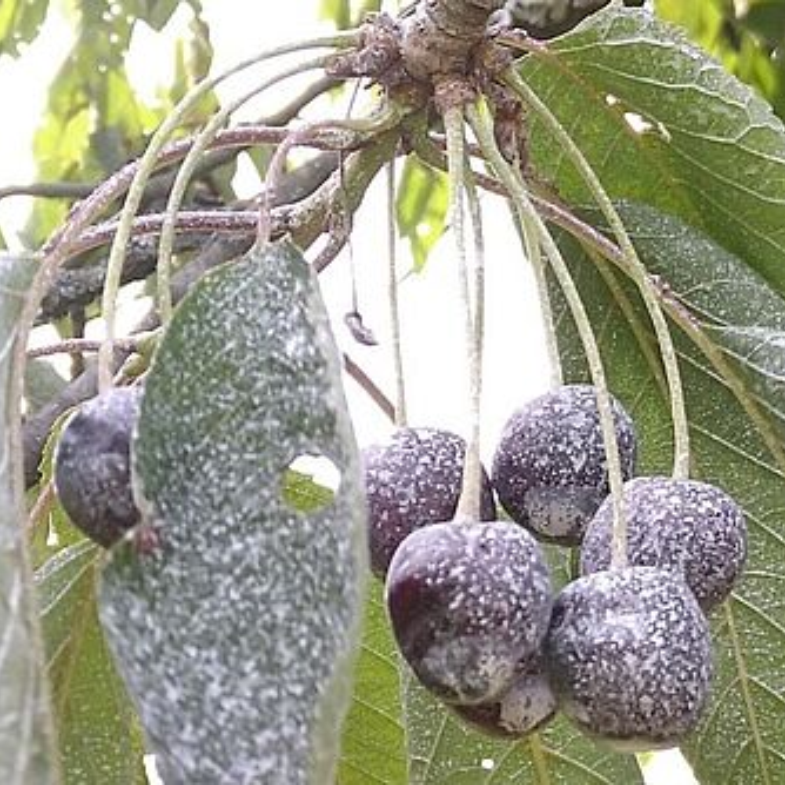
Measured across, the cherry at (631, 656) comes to 0.8 in.
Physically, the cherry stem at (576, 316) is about 2.5 in in length.
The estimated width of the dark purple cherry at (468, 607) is 0.8 in.
